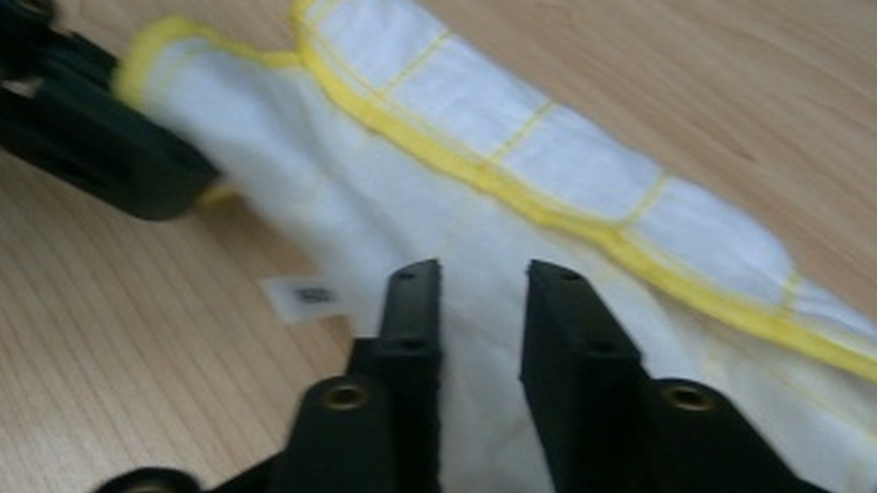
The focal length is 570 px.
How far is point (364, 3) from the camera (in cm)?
19.7
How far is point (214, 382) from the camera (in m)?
0.156
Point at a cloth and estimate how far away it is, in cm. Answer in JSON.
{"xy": [393, 149], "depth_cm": 18.7}
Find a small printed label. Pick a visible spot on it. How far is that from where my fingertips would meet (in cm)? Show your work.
Where the fingertips would meet: pixel (471, 318), depth ≈ 11.2 cm
Small printed label: pixel (304, 297), depth ≈ 17.1 cm
Ahead = object depth - fingertip depth = 17.1 - 11.2 = 5.9 cm
Right of the fingertips ≈ -4.6 cm
Down from the fingertips ≈ -0.3 cm
Straight-line distance = √(ahead² + right² + down²) = √(5.9² + (-4.6)² + (-0.3)²) = 7.5 cm
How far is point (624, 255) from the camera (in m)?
0.166
